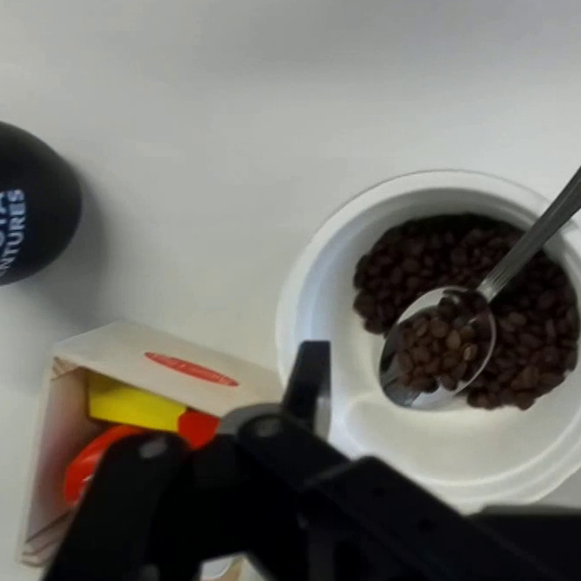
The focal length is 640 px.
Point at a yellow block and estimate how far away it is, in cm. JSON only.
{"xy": [119, 404], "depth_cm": 35.4}
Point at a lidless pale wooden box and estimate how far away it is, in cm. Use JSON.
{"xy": [197, 375], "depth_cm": 33.6}
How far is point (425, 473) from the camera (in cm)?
33.4
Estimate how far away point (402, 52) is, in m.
0.321
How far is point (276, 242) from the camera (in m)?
0.355
